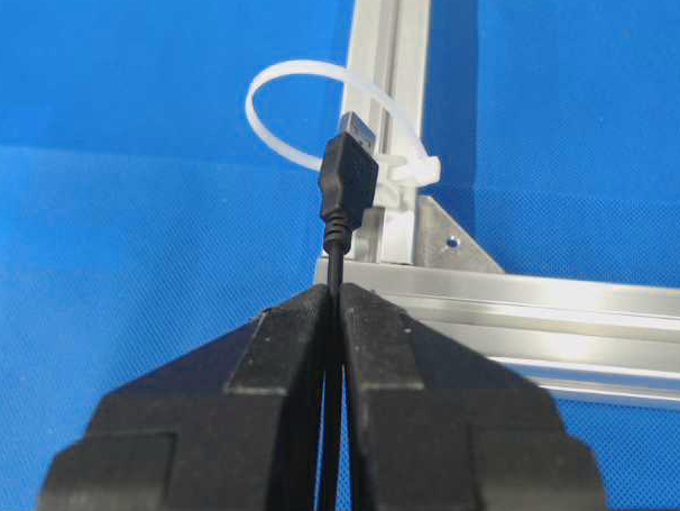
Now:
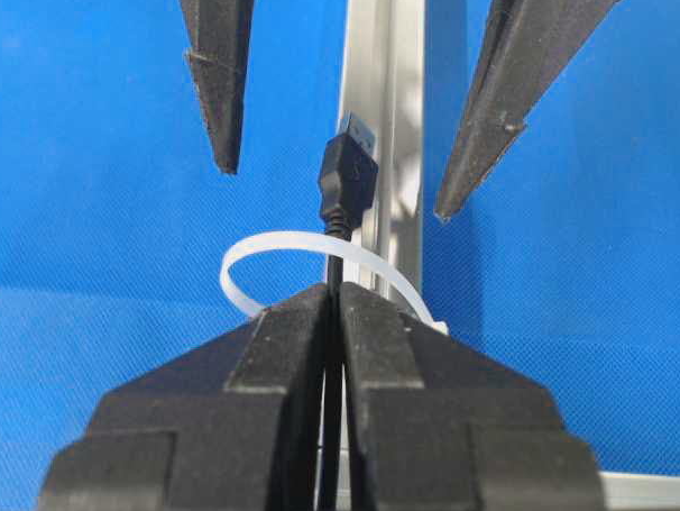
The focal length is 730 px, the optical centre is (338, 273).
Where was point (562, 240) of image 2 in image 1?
[559, 113]
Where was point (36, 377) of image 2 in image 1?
[101, 221]
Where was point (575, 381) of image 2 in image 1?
[562, 227]
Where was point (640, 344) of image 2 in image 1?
[624, 198]
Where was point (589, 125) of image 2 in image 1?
[591, 15]
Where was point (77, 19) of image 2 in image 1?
out of view
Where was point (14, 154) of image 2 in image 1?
[80, 47]
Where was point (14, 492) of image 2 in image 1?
[84, 306]
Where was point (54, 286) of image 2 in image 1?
[115, 151]
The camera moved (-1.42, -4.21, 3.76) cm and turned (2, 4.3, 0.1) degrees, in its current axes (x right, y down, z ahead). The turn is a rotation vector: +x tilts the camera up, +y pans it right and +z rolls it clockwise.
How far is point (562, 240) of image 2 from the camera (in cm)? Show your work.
Same point in image 1: (559, 113)
Lens distortion: small
Corrected for the turn = (559, 113) rotated by (-2, -4.3, -0.1) degrees = (499, 142)
Shift in y = 142 − 240 = -98 px
Pixels from centre = 142 − 273 = -131 px
Depth = (focal length × move down − pixels from centre × move ahead) ÷ shift = (730 × (-4.21) − (-131) × 3.76) ÷ (-98) = (-3073.3 − (-492.56)) ÷ (-98) = -2580.74 ÷ (-98) = 26.3 cm
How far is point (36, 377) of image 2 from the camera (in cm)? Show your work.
Same point in image 1: (101, 221)
Lens distortion: small
Corrected for the turn = (101, 221) rotated by (-2, -4.3, -0.1) degrees = (39, 246)
Shift in y = 246 − 377 = -131 px
Pixels from centre = 246 − 273 = -27 px
Depth = (focal length × move down − pixels from centre × move ahead) ÷ shift = (730 × (-4.21) − (-27) × 3.76) ÷ (-131) = (-3073.3 − (-101.52)) ÷ (-131) = -2971.78 ÷ (-131) = 22.7 cm
